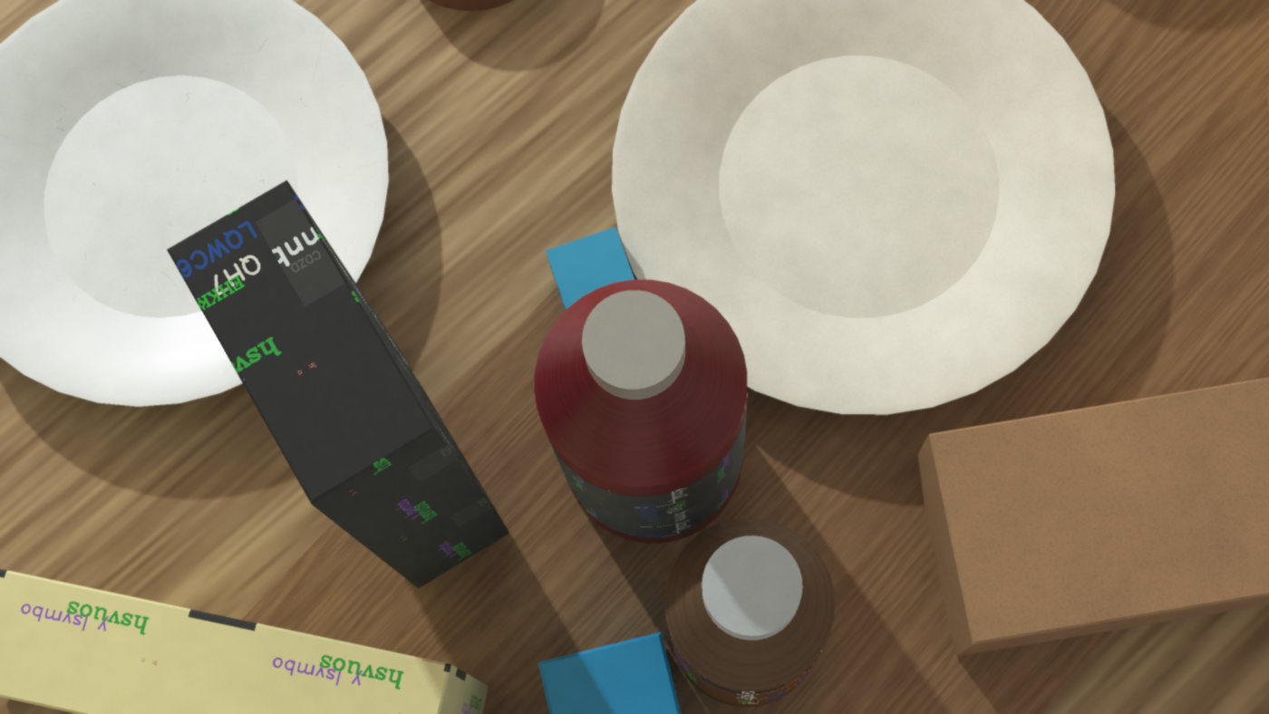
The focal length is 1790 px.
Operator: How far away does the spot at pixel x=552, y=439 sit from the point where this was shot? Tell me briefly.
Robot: The spot at pixel x=552, y=439 has a depth from the camera of 56.5 centimeters.
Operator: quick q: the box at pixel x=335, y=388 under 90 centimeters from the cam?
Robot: Yep.
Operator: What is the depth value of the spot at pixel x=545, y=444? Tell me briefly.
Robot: From the viewpoint of this photo, the spot at pixel x=545, y=444 is 68.6 centimeters away.
